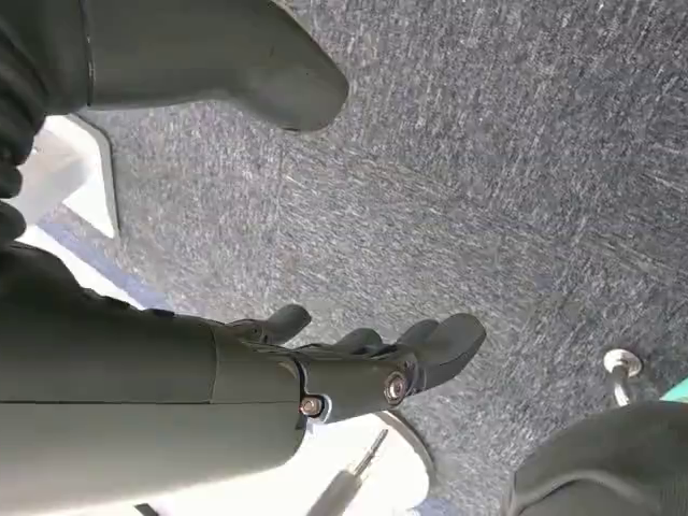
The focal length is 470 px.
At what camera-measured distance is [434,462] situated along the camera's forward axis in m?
0.909

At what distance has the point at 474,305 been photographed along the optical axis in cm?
68.5

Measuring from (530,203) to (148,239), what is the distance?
0.850m

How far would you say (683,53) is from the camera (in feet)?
1.386

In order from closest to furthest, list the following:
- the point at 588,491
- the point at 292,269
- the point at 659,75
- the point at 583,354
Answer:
the point at 588,491
the point at 659,75
the point at 583,354
the point at 292,269

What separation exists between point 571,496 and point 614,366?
520 millimetres

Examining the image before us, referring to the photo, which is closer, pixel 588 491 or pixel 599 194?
pixel 588 491

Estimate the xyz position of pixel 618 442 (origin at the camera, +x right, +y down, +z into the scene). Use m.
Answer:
(0.099, 0.066, 0.163)

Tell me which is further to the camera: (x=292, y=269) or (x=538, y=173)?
(x=292, y=269)

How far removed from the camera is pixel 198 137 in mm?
834

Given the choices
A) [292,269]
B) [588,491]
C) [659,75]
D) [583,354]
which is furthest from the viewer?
[292,269]

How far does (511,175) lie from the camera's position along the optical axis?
56.4cm

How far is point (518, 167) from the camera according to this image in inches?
21.80

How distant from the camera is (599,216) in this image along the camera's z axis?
530 millimetres

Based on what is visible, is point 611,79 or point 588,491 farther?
point 611,79

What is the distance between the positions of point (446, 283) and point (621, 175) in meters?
0.277

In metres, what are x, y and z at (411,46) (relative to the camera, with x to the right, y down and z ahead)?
(0.081, -0.254, 0.556)

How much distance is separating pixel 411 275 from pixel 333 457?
22.35 inches

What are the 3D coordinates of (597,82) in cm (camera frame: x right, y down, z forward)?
(26.1, -18.1, 47.0)

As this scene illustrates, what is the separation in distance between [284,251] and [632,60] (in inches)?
23.29

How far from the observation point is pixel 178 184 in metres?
0.928

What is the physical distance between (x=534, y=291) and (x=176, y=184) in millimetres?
693

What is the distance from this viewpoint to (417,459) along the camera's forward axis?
905 millimetres
